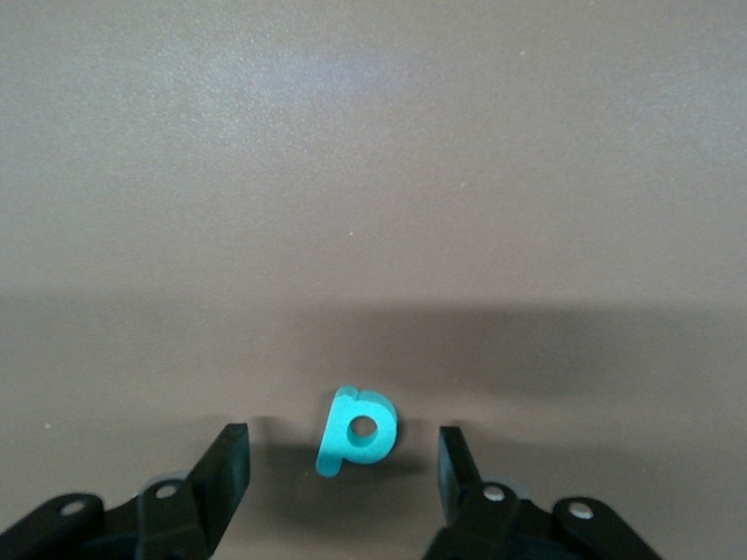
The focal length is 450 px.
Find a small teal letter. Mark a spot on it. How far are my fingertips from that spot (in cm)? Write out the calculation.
Where the fingertips would meet: pixel (346, 446), depth ≈ 16.4 cm
Small teal letter: pixel (351, 403), depth ≈ 15.4 cm
Forward = object depth − fingertip depth = 15.4 − 16.4 = -1.0 cm
Right of the fingertips ≈ 0.2 cm
Down from the fingertips ≈ -1.8 cm
Total distance = √(forward² + right² + down²) = √((-1.0)² + 0.2² + (-1.8)²) = 2.1 cm
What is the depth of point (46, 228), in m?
0.16
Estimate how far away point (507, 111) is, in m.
0.15
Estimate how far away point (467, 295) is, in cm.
15.6
